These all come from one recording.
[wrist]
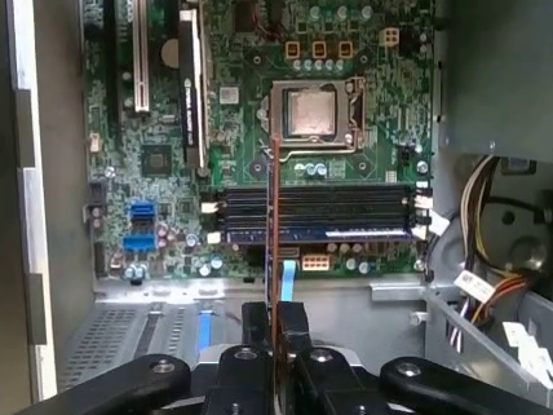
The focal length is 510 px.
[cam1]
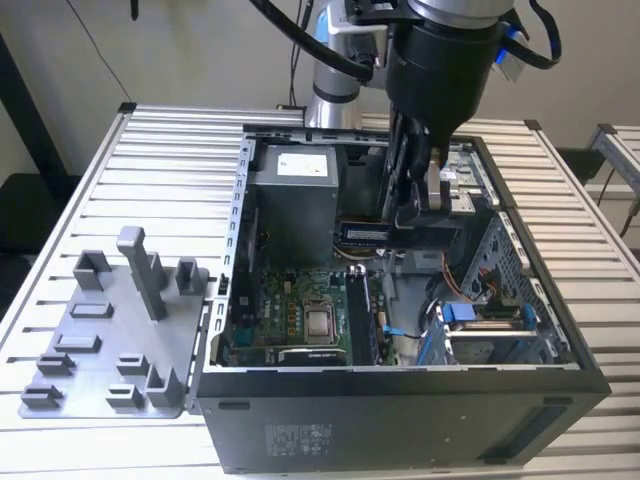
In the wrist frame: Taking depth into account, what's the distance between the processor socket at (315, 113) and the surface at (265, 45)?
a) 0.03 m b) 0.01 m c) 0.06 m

c

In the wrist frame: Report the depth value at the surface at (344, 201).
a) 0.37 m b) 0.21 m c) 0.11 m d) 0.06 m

a

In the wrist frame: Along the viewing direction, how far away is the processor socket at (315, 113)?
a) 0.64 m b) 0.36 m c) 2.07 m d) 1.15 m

b

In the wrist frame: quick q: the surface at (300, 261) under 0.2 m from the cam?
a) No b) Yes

a

